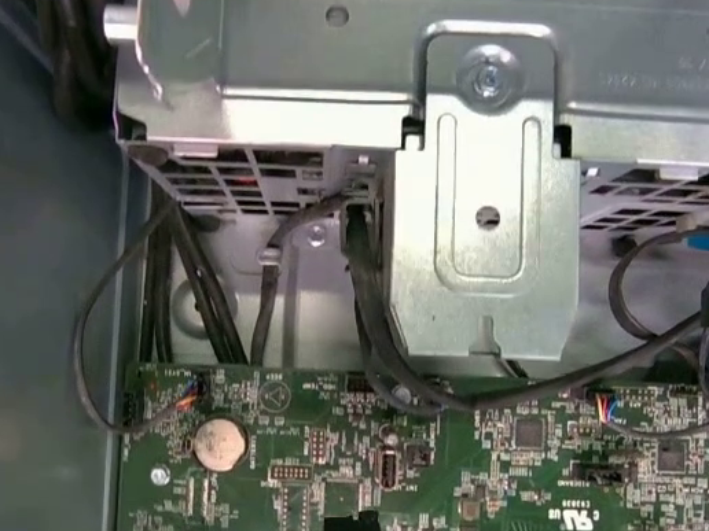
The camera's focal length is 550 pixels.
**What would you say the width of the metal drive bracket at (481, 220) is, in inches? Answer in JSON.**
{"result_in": 1.9}

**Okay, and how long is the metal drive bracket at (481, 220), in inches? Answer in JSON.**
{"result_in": 3.4}

